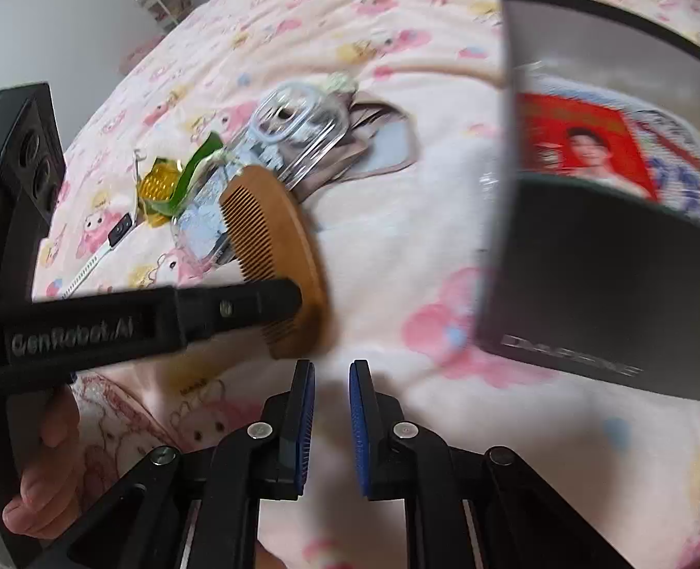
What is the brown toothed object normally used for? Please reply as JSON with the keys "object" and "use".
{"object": "comb", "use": "combing and untangling hair"}
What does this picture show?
It shows black grippers over a bed or similar surface covered in cartoon-print fabric, with a comb, a dark box and a pile of small items on it.
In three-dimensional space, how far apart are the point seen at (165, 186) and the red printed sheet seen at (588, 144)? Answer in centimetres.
Somewhere around 33.1 centimeters.
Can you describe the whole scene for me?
A pale fabric printed with pink cartoon characters and flowers covers the surface, and a pile of small items, some clear and some colourful, lies towards the back. On the right is a dark grey container holding a red printed item with a person's picture on it. Black gripper jaws with blue inner pads reach in from the bottom, while another black device marked GenRobot.AI comes in from the left beside a brown comb, with a hand partly visible below it.
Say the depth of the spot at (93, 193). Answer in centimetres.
About 33.2 centimeters.
